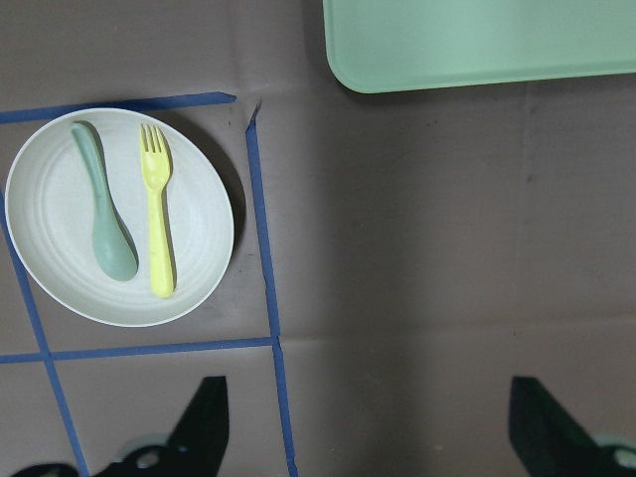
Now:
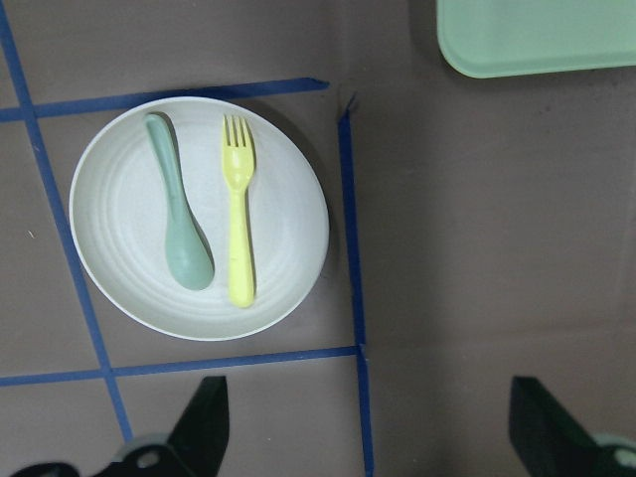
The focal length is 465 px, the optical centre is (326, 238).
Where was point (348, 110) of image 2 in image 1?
[253, 121]
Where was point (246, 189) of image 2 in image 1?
[164, 190]
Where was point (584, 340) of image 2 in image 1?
[485, 337]
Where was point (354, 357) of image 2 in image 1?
[270, 346]
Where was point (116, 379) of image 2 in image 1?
[54, 362]
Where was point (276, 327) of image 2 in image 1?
[198, 317]
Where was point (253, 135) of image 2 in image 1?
[169, 142]
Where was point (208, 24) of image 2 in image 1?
[125, 44]
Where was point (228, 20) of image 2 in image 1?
[143, 41]
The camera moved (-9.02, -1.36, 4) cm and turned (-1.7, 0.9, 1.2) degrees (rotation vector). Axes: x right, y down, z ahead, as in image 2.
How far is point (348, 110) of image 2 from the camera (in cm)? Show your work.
In image 1: (253, 121)
Lens distortion: small
Corrected for the turn = (253, 121) rotated by (1.7, -0.9, -1.2) degrees = (242, 108)
Disparity in x = 242 − 348 = -106 px
Pixels from centre = 242 − 326 = -84 px
Depth = (focal length × move right − pixels from centre × move ahead) / disparity = (465 × (-9.02) − (-84) × 4) / (-106) = (-4194.3 − (-336)) / (-106) = -3858.3 / (-106) = 36.4 cm
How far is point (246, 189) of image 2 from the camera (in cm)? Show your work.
In image 1: (164, 190)
Lens distortion: small
Corrected for the turn = (164, 190) rotated by (1.7, -0.9, -1.2) degrees = (154, 179)
Disparity in x = 154 − 246 = -92 px
Pixels from centre = 154 − 326 = -172 px
Depth = (focal length × move right − pixels from centre × move ahead) / disparity = (465 × (-9.02) − (-172) × 4) / (-92) = (-4194.3 − (-688)) / (-92) = -3506.3 / (-92) = 38.1 cm
